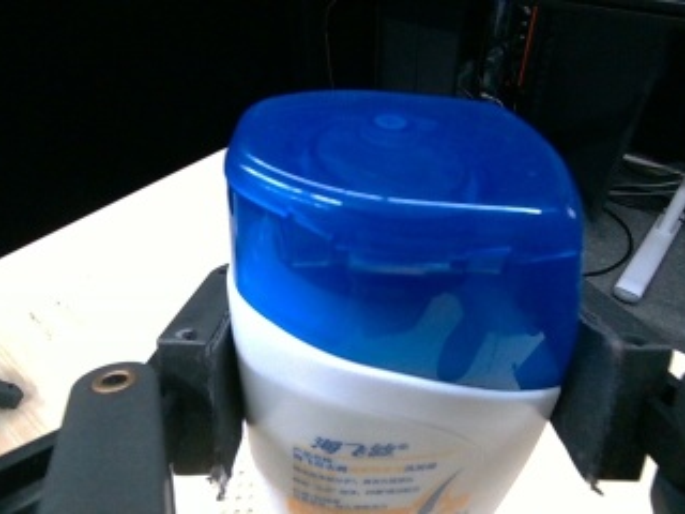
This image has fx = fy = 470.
Estimate how far from the lens the spot at (602, 367) is. Measure in inches. 2.8 inches
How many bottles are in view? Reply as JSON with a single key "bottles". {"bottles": 1}
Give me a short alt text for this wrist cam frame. Gripper holding a white bottle with a blue cap
Which is nearest the camera out of the spot at (202, 187) and the spot at (349, 63)? the spot at (202, 187)
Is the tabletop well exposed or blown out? Mostly blown out to white
Does the spot at (347, 39) appear deeper in the image than the blue cap seen at (405, 247)? yep
